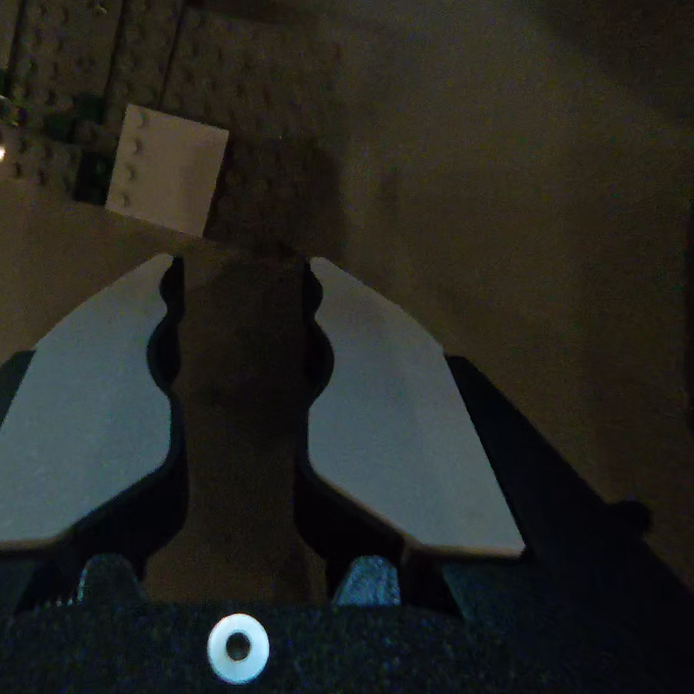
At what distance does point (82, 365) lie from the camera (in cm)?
8.2

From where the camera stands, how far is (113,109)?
132 millimetres

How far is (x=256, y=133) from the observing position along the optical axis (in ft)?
0.46

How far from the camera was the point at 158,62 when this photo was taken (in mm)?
131

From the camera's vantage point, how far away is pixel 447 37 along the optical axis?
6.50 inches

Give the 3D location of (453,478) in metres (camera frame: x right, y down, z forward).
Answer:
(0.013, 0.018, 0.078)

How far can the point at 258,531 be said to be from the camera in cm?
15.0

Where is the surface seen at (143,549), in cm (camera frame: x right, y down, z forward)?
(-3.1, 2.9, 7.2)

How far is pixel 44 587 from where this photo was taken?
0.06 metres

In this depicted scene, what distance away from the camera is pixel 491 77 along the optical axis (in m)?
0.17

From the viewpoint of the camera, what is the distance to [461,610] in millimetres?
63

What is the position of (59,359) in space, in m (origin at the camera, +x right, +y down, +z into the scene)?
(-0.052, 0.002, 0.082)
